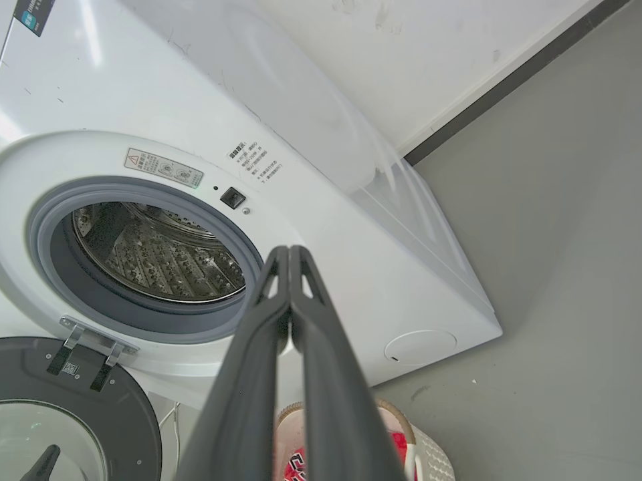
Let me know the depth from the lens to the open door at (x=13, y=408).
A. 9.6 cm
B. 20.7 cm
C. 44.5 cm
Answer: C
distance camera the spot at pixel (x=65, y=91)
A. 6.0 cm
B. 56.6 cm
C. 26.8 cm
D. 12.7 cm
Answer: C
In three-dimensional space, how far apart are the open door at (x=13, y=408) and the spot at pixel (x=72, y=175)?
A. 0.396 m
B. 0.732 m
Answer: A
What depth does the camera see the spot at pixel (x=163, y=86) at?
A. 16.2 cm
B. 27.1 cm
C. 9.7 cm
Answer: B
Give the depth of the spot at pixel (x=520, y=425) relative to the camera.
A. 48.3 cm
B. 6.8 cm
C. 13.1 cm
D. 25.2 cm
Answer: A
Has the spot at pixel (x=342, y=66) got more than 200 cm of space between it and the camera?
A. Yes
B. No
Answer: B
